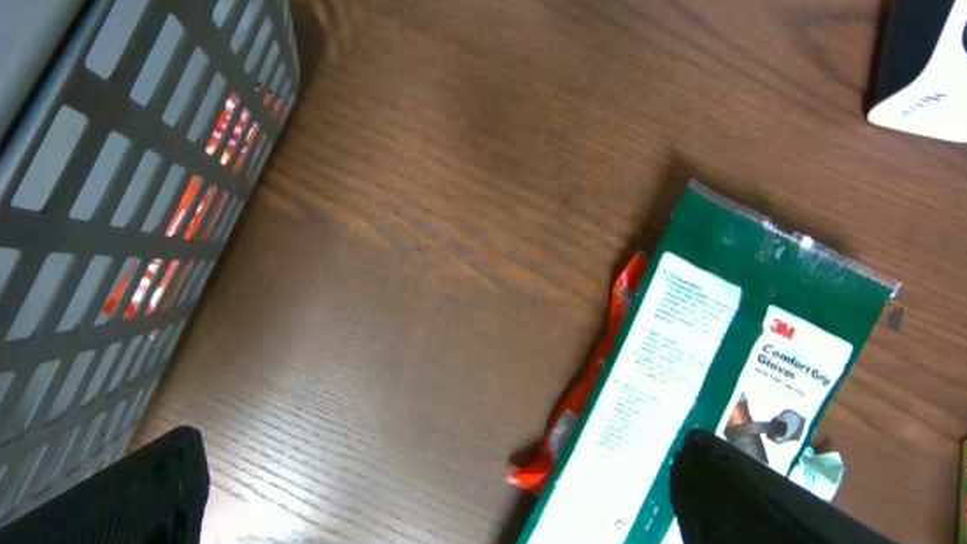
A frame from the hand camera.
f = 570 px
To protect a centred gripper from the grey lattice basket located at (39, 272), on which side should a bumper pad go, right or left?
left
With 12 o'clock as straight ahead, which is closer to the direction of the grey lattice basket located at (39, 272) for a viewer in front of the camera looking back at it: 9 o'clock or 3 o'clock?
3 o'clock
